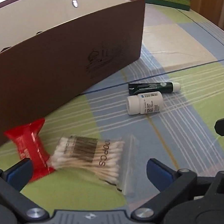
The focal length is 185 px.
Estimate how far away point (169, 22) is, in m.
0.426
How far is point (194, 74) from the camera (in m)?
0.294
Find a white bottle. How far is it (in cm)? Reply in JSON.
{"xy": [145, 106], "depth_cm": 23.3}
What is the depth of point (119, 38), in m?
0.256
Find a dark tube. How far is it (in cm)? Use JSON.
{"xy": [153, 87], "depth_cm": 26.6}
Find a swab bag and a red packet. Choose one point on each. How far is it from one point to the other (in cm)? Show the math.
Swab bag: at (91, 153), depth ≈ 19.3 cm
Red packet: at (31, 146), depth ≈ 19.4 cm
Offset in the image plane ≈ 6.7 cm
Depth offset = 19.4 − 19.3 = 0.1 cm
Total distance = √(offset in the image plane² + depth offset²) = √(6.7² + 0.1²) = 6.7 cm
